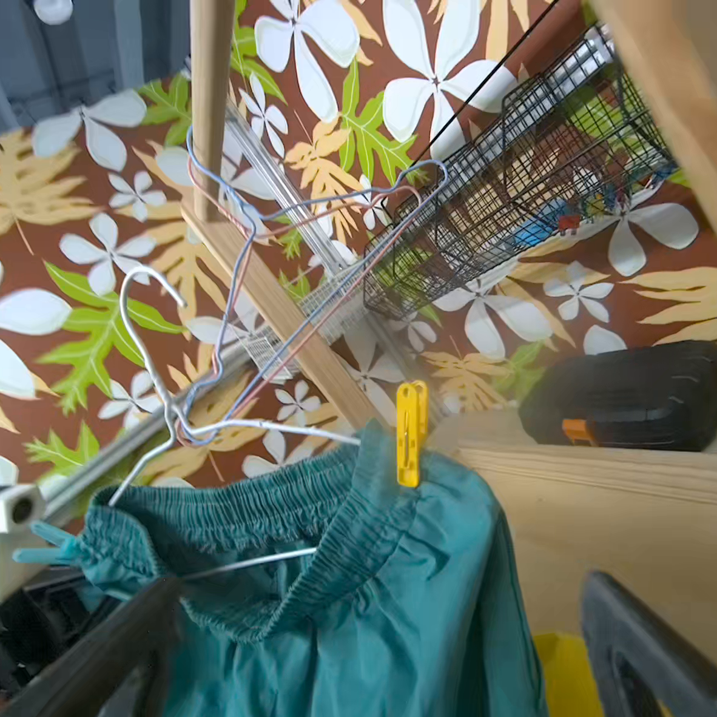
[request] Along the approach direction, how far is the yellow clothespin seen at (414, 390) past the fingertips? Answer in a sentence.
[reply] Along the tool axis, the yellow clothespin seen at (414, 390) sits beyond the tool tip by 0.153 metres.
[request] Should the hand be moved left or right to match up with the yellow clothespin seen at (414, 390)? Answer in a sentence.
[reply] To bring the tool in line with the yellow clothespin seen at (414, 390), nudge it right.
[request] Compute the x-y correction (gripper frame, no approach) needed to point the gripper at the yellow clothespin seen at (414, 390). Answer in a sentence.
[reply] The in-plane displacement from the gripper axis to the yellow clothespin seen at (414, 390) amounts to 0.020 metres to the right and 0.037 metres down.
